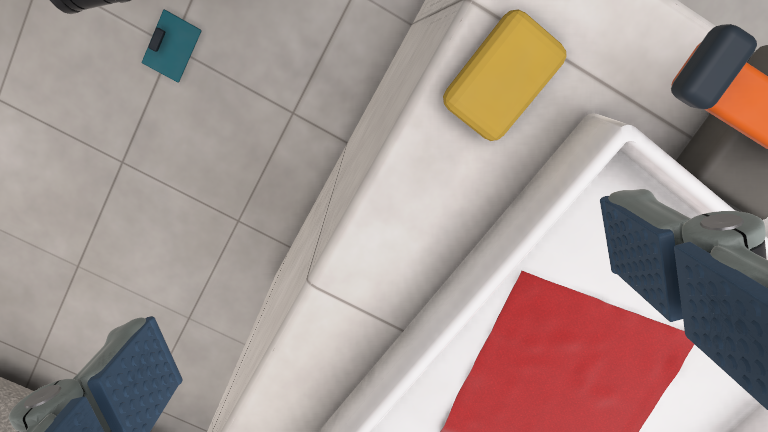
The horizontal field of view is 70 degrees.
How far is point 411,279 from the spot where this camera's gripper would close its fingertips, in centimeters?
37.6

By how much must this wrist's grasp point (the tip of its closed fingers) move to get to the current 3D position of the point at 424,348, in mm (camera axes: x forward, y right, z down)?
(315, 37, 93)

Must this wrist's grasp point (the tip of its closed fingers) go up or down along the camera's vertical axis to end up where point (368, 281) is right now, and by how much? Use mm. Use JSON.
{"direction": "down", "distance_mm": 41}

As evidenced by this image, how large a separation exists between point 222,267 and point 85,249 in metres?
0.34

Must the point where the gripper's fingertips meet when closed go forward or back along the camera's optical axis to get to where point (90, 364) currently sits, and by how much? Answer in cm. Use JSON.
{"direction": "back", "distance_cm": 2.2}

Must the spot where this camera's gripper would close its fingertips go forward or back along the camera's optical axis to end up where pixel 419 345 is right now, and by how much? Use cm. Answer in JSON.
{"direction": "forward", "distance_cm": 32.9}

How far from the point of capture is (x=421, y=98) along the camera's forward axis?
0.49 metres

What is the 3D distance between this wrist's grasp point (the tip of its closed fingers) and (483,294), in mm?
306

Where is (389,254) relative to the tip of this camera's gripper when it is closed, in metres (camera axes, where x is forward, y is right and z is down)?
(0.365, 0.006, 0.014)

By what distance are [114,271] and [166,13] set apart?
0.64m

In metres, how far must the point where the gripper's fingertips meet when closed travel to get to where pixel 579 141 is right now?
0.35

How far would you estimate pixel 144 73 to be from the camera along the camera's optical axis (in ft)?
4.04

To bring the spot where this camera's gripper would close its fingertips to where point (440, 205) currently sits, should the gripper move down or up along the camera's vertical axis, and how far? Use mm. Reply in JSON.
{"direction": "up", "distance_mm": 33}

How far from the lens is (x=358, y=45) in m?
1.22

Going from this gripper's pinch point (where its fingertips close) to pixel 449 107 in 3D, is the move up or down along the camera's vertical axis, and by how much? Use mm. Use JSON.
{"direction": "up", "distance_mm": 116}

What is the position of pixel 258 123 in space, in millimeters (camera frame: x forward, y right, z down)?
(1269, -290, -214)

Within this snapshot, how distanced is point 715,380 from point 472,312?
0.984ft

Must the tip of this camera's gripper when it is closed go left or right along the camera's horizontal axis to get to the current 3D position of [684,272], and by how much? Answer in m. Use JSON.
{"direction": "right", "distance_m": 0.066}

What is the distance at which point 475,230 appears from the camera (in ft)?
1.73

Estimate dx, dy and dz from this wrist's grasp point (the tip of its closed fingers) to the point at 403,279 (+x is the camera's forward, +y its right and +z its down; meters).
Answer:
(0.373, 0.020, 0.039)
